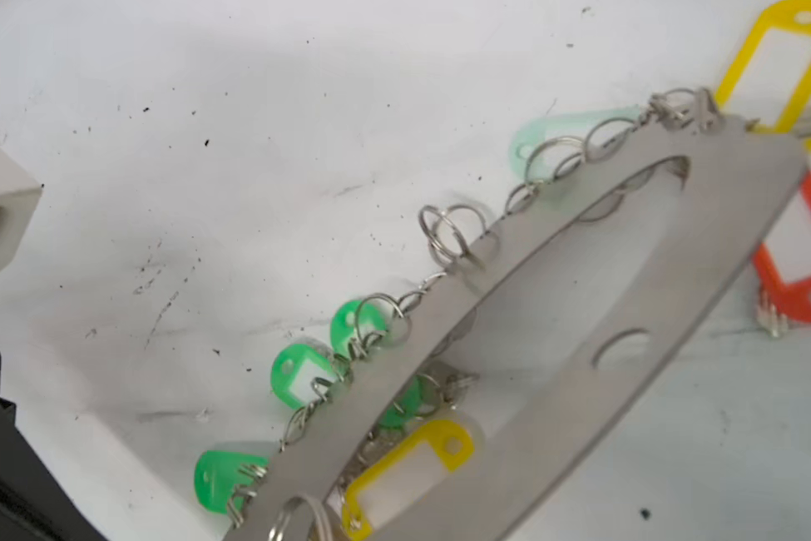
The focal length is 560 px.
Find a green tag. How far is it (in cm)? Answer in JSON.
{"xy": [216, 478], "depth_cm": 22.8}
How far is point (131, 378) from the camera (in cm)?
26.6
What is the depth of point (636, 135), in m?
0.180
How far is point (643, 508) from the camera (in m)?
0.158
